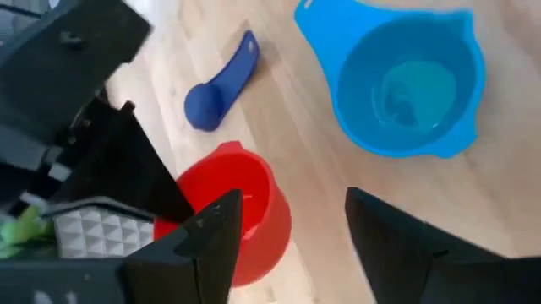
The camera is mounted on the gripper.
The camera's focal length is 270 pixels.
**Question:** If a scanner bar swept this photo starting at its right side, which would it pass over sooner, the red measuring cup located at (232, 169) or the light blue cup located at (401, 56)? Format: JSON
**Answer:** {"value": "the light blue cup"}

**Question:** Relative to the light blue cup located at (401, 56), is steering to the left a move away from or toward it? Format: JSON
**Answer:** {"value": "away from"}

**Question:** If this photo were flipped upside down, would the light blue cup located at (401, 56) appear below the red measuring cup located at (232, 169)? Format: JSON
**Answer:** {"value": "yes"}

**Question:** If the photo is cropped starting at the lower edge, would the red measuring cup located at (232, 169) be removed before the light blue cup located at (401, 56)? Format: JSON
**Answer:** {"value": "yes"}

